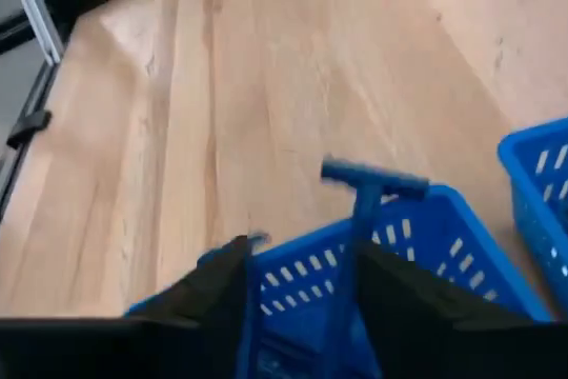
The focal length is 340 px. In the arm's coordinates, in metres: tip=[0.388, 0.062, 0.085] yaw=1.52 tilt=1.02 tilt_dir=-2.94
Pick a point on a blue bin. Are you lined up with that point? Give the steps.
Blue bin: at (550, 153)
Where the gripper would land, going straight down: (350, 316)
Error right in the image: about 0.096 m
Error up in the image: about 0.044 m
Image right, in the arm's axes = (cos(yaw), sin(yaw)) = (cos(1.52), sin(1.52)) = (0.051, 0.999)
Image up, in the arm's axes = (-sin(yaw), cos(yaw)) = (-0.999, 0.051)
Move = error right * image right + error up * image up = 0.096 * (0.051, 0.999) + 0.044 * (-0.999, 0.051) = (-0.039, 0.098) m
New position = tip + move = (0.388, 0.062) + (-0.039, 0.098) = (0.349, 0.160) m
Length of the move = sqrt((-0.039)^2 + 0.098^2) = 0.105 m
Lined up (within 0.02 m)? 0.105 >= 0.02, so no
